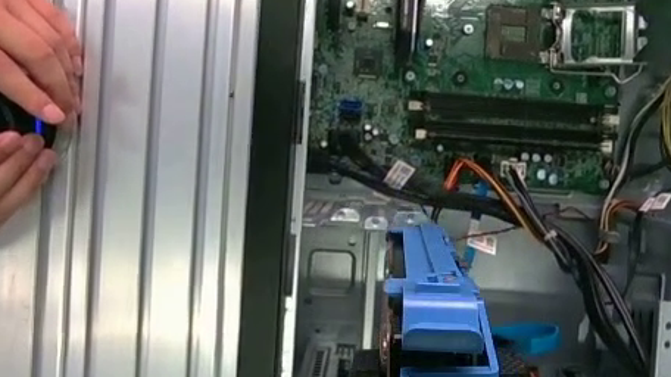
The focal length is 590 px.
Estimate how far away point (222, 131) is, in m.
0.458
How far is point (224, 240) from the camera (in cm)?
45.9
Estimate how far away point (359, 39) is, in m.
0.444
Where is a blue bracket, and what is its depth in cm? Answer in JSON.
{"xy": [448, 351], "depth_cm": 12.7}
